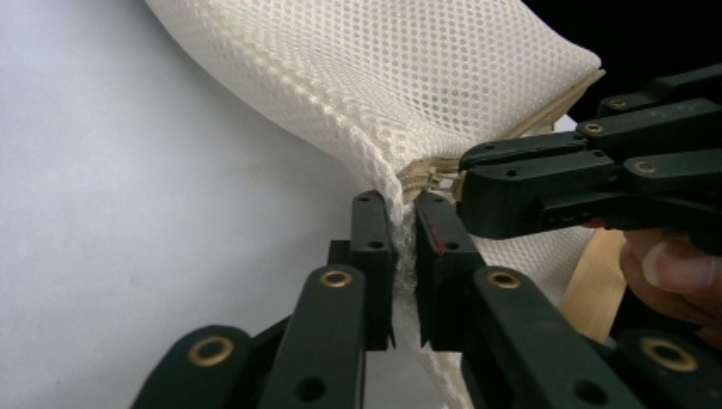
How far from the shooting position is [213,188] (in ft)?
0.445

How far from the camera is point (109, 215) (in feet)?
0.371

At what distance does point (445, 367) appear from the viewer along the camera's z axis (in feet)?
0.322

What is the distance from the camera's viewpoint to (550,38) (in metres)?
0.162

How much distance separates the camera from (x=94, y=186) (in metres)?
0.117

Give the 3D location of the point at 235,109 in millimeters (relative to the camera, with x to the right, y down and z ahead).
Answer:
(-57, -43, 168)

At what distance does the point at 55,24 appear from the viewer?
14.8cm

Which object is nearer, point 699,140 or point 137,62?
point 699,140

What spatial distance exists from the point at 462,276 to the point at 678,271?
85 mm

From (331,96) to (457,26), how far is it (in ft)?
0.291

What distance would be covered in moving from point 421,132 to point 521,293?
0.066 metres

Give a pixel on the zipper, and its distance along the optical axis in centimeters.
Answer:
(431, 178), 11.2 centimeters

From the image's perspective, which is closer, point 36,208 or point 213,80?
point 36,208

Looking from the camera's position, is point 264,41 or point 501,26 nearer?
point 264,41

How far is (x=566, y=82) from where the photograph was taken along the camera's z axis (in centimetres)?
16.1

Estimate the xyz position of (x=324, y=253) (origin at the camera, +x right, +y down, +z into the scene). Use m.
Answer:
(-0.014, 0.018, 0.141)

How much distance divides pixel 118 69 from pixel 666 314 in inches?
9.52

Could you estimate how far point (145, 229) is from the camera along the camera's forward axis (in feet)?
0.378
